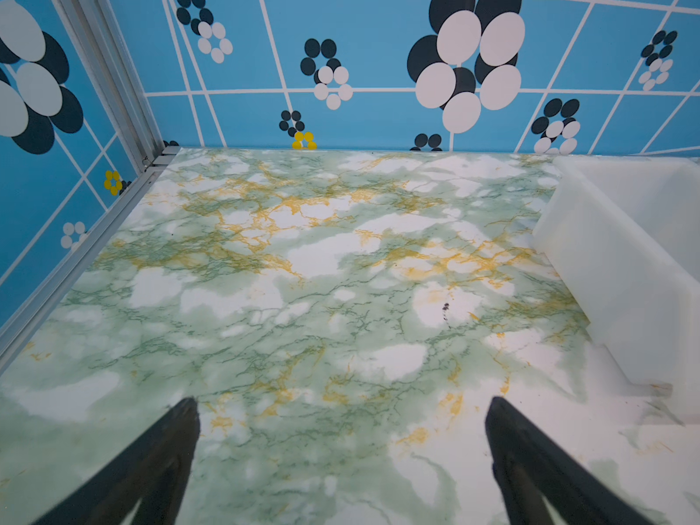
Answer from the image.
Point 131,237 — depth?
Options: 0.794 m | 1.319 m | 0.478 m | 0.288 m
0.288 m

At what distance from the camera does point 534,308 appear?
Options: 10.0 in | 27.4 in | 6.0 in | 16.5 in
10.0 in

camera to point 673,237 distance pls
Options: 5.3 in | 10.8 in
10.8 in

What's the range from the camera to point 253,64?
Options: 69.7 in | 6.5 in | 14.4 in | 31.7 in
14.4 in

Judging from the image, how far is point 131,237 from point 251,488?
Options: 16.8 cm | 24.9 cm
24.9 cm

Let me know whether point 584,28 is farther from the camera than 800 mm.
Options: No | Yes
No

